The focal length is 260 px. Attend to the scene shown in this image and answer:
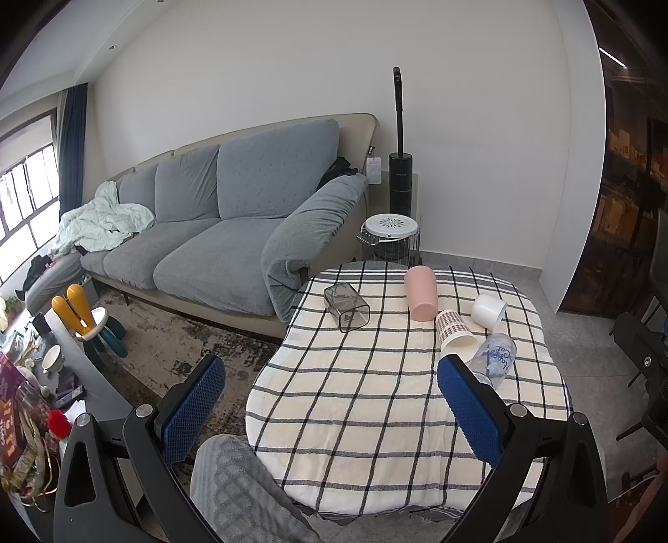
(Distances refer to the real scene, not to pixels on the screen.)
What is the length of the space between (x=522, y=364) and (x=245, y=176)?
4.674ft

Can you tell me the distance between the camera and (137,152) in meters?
1.749

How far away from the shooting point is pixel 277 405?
0.381 meters

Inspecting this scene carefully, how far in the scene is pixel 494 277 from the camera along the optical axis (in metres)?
0.597

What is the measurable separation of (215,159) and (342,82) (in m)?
0.887

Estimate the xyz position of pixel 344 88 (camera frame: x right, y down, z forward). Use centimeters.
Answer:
(7.5, -104.1, 108.0)

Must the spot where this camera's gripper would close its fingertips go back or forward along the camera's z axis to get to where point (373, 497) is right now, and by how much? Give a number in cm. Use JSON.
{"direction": "forward", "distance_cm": 11.6}

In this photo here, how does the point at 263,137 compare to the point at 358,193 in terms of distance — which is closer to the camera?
the point at 358,193

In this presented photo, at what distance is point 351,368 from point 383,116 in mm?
1258

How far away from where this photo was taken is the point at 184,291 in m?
0.946

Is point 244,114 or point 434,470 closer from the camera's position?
point 434,470

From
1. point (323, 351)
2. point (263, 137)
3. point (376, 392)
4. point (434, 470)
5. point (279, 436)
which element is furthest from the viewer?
point (263, 137)

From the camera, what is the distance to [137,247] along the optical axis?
1199 millimetres

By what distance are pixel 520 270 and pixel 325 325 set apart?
147.3 cm

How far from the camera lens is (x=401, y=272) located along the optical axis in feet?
2.149

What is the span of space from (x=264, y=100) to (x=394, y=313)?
146.8cm

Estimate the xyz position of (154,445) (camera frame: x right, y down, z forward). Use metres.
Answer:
(-0.049, 0.045, 0.048)

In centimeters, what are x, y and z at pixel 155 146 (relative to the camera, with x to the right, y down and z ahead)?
(-156.5, -122.6, 165.8)

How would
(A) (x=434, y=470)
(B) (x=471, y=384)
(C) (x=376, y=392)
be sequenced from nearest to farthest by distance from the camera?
(B) (x=471, y=384), (A) (x=434, y=470), (C) (x=376, y=392)

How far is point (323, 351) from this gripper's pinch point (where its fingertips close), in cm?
35.2

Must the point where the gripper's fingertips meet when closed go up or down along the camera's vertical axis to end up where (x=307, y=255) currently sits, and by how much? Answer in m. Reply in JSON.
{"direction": "up", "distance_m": 0.106}

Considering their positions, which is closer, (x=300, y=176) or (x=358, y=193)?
(x=358, y=193)

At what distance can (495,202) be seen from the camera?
117.7 cm

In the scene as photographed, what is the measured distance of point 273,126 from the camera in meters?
1.264

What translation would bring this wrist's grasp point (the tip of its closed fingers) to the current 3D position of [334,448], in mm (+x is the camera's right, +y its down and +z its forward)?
(6, 201, 184)

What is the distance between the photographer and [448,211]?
1321 mm

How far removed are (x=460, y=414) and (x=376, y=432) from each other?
0.302 metres
